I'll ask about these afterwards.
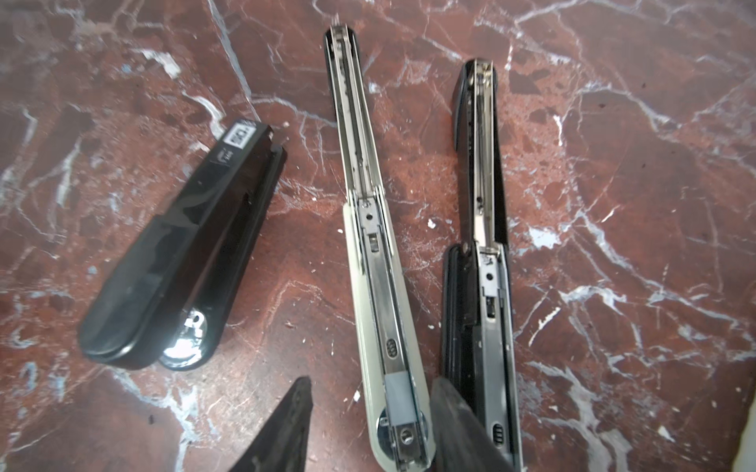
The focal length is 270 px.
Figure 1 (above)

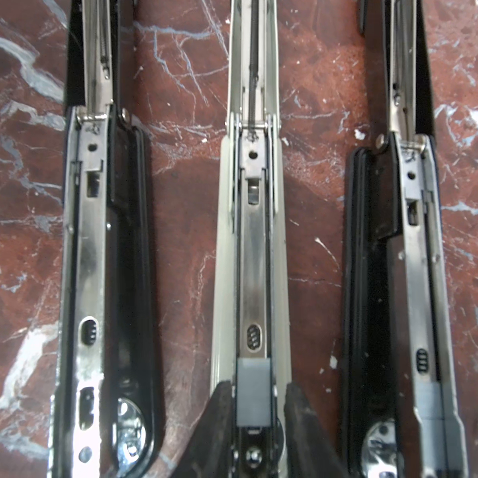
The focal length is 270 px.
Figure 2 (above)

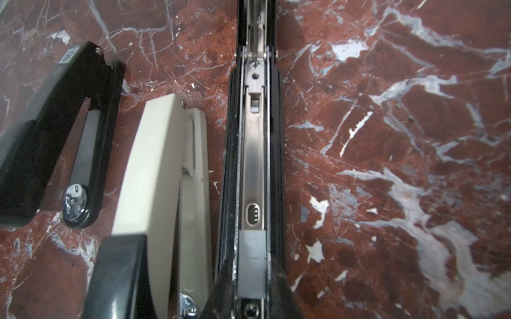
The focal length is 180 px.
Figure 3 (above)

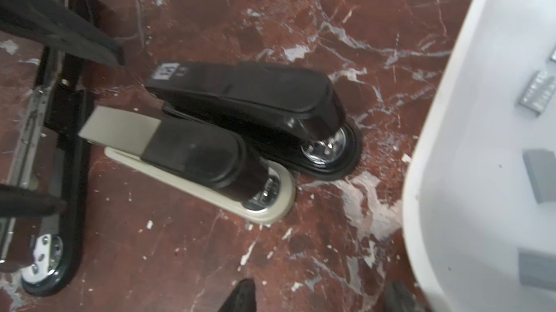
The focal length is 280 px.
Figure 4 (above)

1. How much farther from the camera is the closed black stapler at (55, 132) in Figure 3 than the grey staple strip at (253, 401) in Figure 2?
41mm
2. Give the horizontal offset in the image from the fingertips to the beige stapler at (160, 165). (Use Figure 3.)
Left: 47mm
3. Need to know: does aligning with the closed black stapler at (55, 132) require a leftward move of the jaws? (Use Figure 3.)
Yep
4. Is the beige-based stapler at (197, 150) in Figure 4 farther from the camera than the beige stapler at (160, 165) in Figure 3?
Yep
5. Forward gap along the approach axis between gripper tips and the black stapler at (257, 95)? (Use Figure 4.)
72mm
